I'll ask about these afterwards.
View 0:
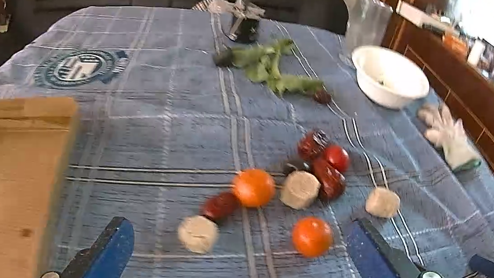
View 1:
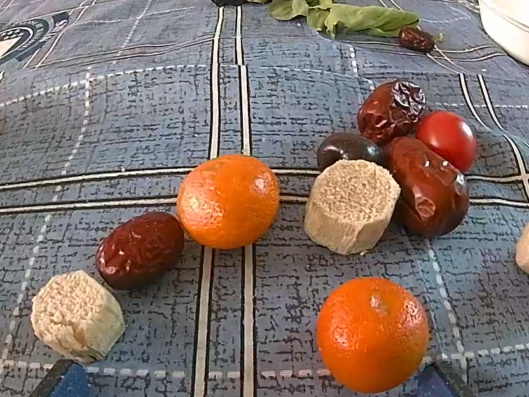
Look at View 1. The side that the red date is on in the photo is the left.
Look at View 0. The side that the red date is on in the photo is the right.
